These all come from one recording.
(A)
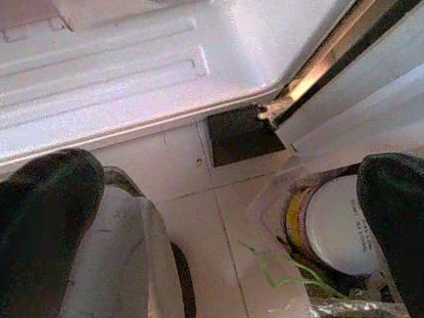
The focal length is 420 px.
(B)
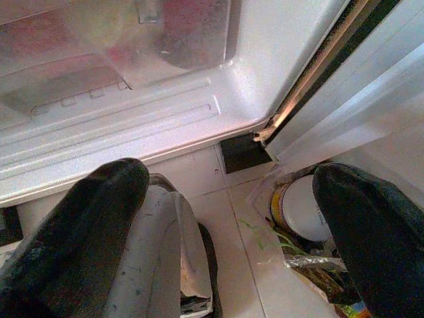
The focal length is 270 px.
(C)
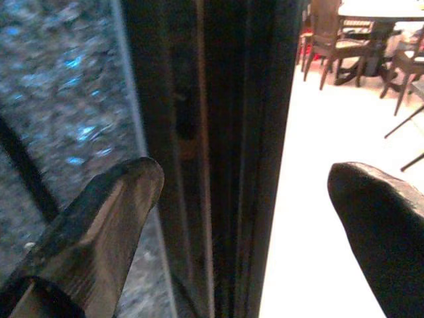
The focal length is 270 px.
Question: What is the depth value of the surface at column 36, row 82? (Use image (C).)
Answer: Roughly 10.2cm

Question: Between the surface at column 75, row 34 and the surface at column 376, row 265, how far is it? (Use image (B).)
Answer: Roughly 33.8cm

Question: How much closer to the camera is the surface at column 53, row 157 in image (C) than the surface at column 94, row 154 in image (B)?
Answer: 31.7cm

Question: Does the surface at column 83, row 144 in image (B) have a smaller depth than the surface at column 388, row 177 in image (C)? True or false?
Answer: False

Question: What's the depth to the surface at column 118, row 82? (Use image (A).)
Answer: Roughly 42.3cm

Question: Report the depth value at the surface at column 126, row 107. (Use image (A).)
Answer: Roughly 42.4cm

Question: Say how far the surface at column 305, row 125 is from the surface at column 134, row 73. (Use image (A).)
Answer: Roughly 18.1cm

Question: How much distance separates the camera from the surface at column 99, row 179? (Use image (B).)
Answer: Roughly 7.4cm

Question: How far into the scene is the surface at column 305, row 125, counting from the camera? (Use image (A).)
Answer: Roughly 40.0cm

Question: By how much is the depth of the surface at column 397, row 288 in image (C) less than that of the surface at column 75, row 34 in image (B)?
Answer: 23.1cm

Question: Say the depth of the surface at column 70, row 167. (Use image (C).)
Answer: Roughly 12.4cm

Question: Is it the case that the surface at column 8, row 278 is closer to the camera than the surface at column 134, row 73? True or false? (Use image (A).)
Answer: True

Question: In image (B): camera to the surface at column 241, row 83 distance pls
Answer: Roughly 42.7cm

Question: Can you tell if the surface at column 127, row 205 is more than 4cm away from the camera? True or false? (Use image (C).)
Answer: True

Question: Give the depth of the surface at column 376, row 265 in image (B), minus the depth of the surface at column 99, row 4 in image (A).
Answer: -32.7cm

